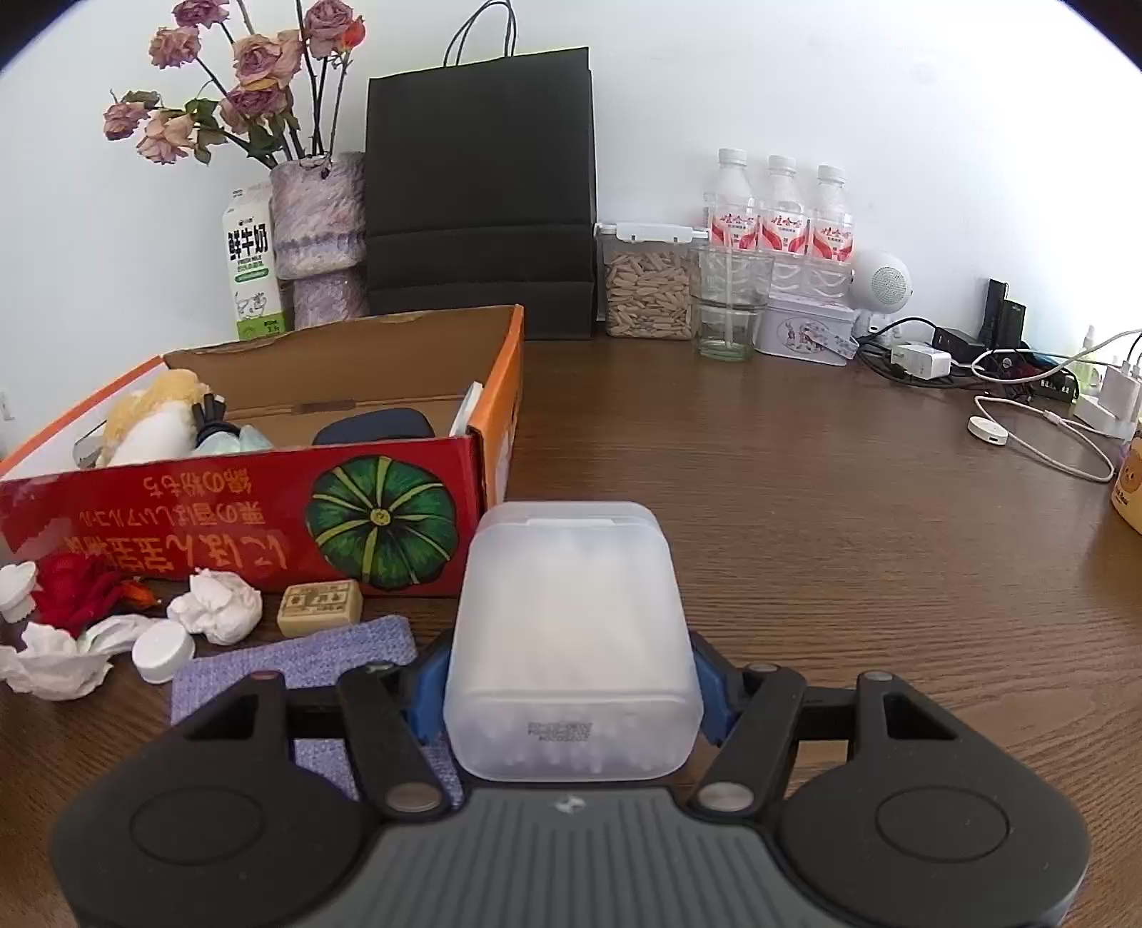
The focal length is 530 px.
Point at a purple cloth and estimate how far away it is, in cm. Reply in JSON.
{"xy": [300, 661], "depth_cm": 15.6}
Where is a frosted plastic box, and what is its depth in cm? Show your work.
Pixel: (569, 636)
Endpoints: (453, 642), (690, 642)
Size in pixels = 690 - 453 = 237 px
Actual size ≈ 5.1 cm
Distance = focal length × actual size / size in pixels = 530 × 5.1 / 237 = 11.4 cm
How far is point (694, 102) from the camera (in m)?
0.47
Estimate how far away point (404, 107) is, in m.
0.43
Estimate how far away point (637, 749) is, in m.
0.10
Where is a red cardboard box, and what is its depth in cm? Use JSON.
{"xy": [236, 511], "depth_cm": 17.8}
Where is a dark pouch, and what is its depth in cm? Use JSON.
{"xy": [375, 427], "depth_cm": 29.1}
